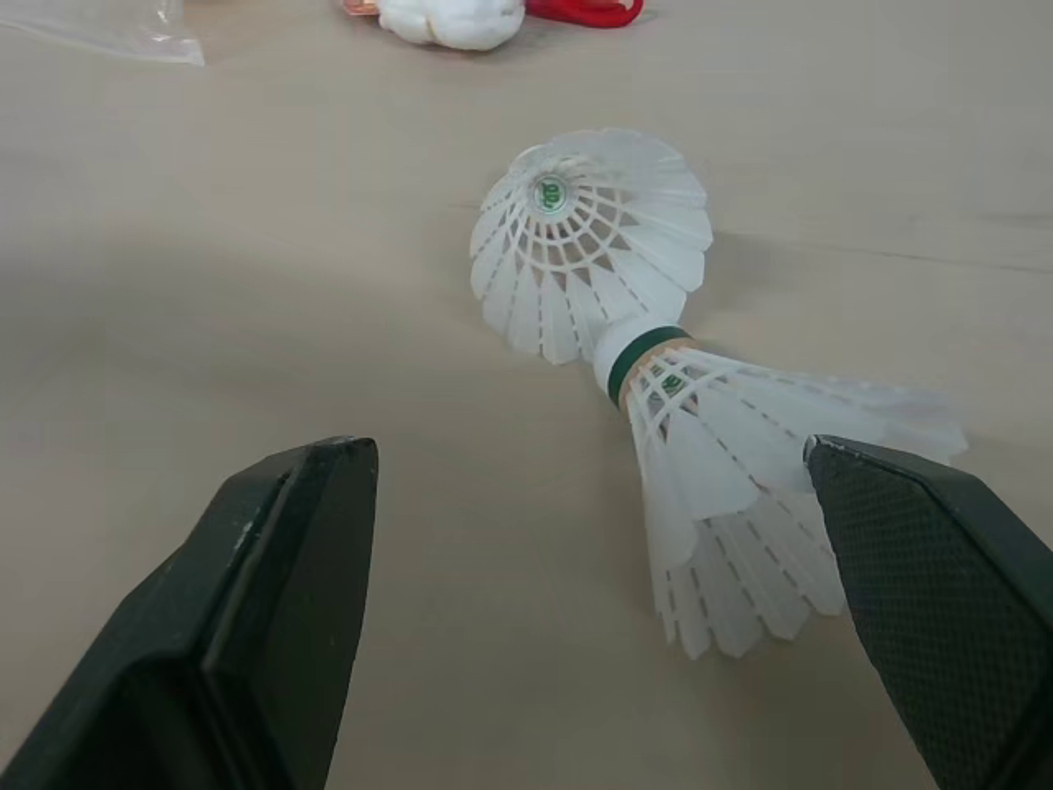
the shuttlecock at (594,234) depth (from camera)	7.5 inches
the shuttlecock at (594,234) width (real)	2.9 inches
